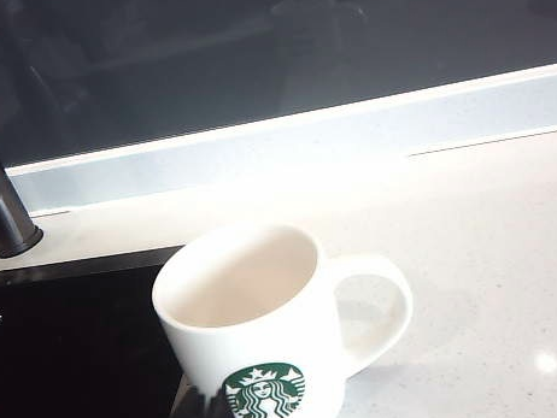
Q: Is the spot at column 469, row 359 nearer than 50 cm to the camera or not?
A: Yes
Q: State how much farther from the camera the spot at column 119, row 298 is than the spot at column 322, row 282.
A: 17.7 cm
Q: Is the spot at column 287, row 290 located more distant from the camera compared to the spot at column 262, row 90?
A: No
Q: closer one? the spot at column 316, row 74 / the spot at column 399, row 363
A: The spot at column 399, row 363
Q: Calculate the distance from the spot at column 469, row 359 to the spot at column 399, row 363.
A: 3.7 cm
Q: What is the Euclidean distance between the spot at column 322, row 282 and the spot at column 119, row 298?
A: 23.1 cm
